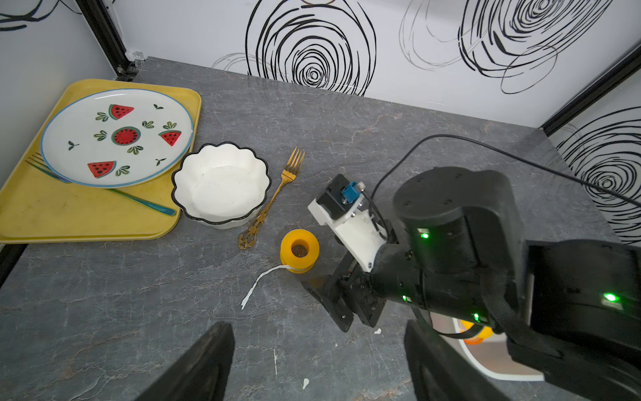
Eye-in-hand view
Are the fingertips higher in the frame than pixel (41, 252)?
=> No.
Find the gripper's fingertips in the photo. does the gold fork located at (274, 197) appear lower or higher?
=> Higher.
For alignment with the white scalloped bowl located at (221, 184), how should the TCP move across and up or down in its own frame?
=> Left: 16.2 centimeters; down: 5.6 centimeters.
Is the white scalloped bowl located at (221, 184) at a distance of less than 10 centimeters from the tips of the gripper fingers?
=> No.
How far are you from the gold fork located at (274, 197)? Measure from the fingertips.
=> 30.9 centimeters.
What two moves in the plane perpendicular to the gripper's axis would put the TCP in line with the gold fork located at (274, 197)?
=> Left: 7.6 centimeters; down: 8.1 centimeters.
